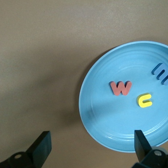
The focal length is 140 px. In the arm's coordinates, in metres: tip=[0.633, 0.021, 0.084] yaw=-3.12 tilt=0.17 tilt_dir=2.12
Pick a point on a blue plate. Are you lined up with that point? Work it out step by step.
Blue plate: pixel (105, 137)
Spot straight below the gripper: (91, 105)
Offset right in the image ≈ 0.023 m
Offset up in the image ≈ -0.063 m
Image right, in the arm's axes = (cos(yaw), sin(yaw)) = (cos(-3.12), sin(-3.12)) = (-1.000, -0.022)
Image up, in the arm's axes = (-sin(yaw), cos(yaw)) = (0.022, -1.000)
Move = offset right * image right + offset up * image up = 0.023 * (-1.000, -0.022) + (-0.063) * (0.022, -1.000) = (-0.024, 0.062) m
Target = tip + move = (0.633, 0.021) + (-0.024, 0.062) = (0.609, 0.083) m
Length of the move = sqrt((-0.024)^2 + 0.062^2) = 0.066 m
Lined up (within 0.02 m)? 0.066 >= 0.02, so no
